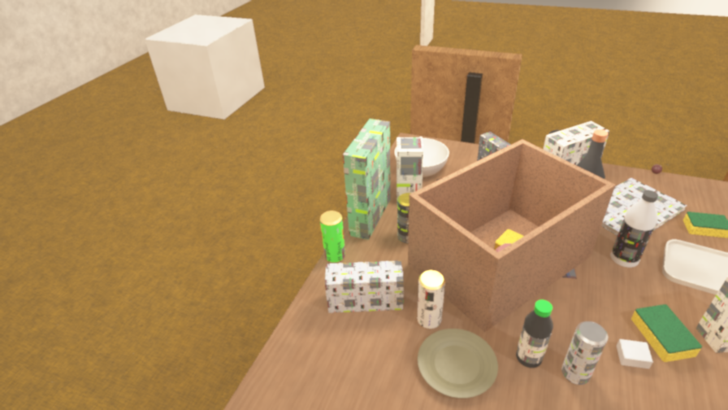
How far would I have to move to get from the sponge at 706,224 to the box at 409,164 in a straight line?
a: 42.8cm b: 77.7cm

b: 77.7cm

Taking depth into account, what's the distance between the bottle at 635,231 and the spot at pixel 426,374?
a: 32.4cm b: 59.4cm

b: 59.4cm

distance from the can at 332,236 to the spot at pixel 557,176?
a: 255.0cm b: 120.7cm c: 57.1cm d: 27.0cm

c: 57.1cm

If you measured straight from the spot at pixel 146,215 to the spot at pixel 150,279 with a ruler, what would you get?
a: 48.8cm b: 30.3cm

a: 48.8cm

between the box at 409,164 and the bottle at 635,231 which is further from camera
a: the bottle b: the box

b: the box

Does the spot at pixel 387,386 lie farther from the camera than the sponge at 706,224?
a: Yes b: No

b: No

